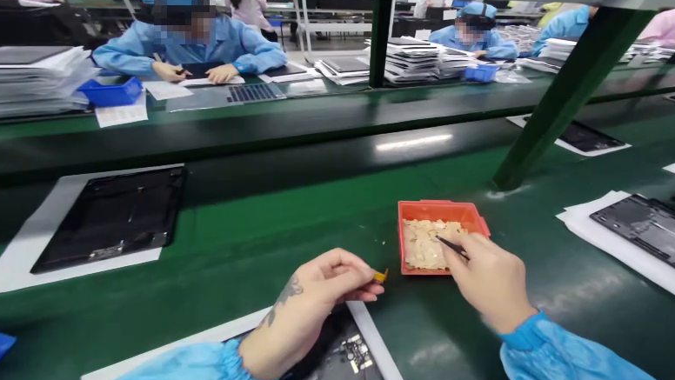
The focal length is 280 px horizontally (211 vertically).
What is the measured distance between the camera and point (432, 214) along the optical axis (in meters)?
0.478

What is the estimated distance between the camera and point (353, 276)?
284 millimetres

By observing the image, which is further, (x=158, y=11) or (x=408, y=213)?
(x=158, y=11)

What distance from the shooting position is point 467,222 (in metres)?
0.459

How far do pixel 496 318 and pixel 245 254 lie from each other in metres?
0.345

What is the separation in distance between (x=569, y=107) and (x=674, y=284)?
35.8 cm

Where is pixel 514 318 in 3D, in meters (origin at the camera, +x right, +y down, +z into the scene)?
(0.171, 0.161, 0.274)

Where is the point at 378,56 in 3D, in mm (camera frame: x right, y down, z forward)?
(133, -594, 837)

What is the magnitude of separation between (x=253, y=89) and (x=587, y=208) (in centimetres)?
108.2

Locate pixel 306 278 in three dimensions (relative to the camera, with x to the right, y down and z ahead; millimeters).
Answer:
(-27, 106, 288)

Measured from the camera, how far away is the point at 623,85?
146.4cm

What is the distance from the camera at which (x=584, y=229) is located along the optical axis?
17.19 inches

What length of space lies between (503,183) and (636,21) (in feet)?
1.194

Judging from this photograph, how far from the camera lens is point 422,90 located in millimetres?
1095

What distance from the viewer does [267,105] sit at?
0.921m

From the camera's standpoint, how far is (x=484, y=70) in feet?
3.358

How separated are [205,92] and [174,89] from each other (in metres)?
0.123

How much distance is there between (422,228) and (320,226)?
170 mm

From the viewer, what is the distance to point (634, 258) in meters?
0.390

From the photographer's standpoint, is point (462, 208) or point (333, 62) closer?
point (462, 208)

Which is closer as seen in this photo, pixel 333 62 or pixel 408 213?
pixel 408 213
